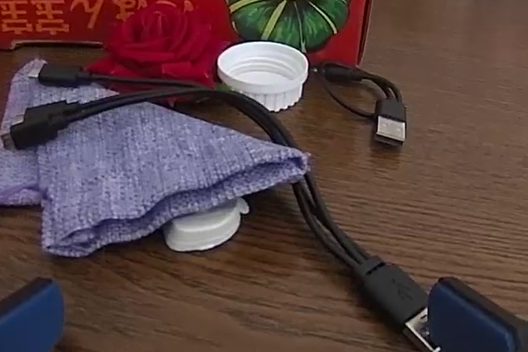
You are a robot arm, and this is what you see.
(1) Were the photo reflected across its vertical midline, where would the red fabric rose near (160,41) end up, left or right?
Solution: right
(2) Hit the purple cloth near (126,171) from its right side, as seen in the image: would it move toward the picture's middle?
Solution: no
